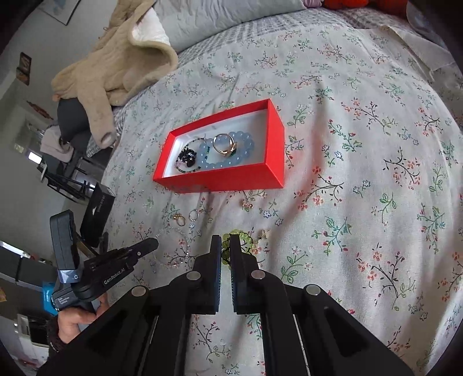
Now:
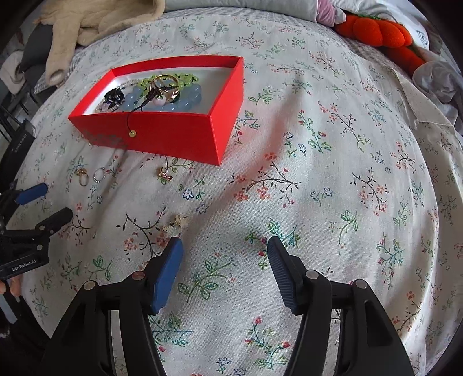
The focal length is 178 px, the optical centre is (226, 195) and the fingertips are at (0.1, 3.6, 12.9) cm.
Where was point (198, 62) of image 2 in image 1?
[238, 112]
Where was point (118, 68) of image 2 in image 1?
[175, 129]
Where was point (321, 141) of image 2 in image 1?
[353, 141]
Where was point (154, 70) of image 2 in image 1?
[207, 125]
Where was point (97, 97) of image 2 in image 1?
[169, 157]
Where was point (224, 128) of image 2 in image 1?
[278, 161]
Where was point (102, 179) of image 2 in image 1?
[197, 218]
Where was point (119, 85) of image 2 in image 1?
[185, 144]
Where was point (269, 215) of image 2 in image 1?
[325, 215]
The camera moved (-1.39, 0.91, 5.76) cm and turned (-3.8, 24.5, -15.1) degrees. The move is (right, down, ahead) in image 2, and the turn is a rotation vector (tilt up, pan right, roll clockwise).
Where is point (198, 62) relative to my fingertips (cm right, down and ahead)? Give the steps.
Match in image 1: (238, 112)
Lens distortion: too large to triangulate
Depth by eye ≈ 14.2 cm
Right of the camera ≈ -2.9 cm
Down from the camera ≈ -13.5 cm
Offset = (right, down, depth) - fingertips = (-2.9, -13.5, 14.2) - (0.1, 3.6, 12.9) = (-3.0, -17.1, 1.3) cm
Between the fingers? no
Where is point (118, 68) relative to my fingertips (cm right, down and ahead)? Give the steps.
Match in image 1: (175, 129)
Lens distortion: too large to triangulate
Depth by eye ≈ 15.5 cm
Right of the camera ≈ -14.2 cm
Down from the camera ≈ -16.7 cm
Offset = (right, down, depth) - fingertips = (-14.2, -16.7, 15.5) - (0.1, 3.6, 12.9) = (-14.3, -20.3, 2.6) cm
Between the fingers? no
